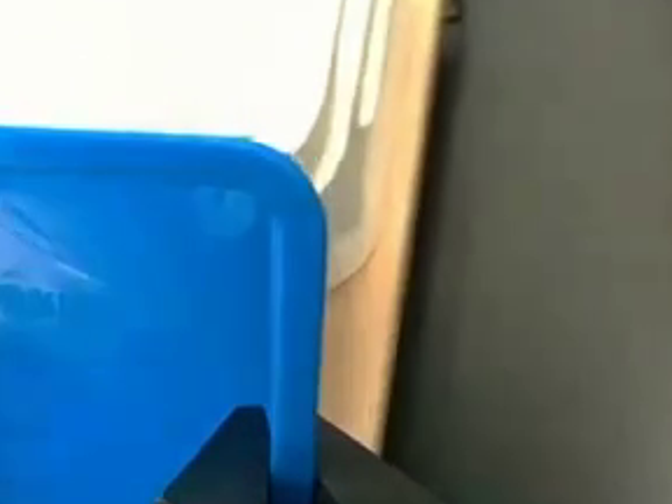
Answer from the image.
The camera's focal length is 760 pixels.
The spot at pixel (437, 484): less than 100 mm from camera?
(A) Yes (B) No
B
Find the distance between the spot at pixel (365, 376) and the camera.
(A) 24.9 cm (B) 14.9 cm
A
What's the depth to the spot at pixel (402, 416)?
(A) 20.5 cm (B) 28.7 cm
B
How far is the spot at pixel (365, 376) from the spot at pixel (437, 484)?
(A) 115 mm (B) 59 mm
B
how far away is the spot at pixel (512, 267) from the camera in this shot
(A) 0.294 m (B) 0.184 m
A
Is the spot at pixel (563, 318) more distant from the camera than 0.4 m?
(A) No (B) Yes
A
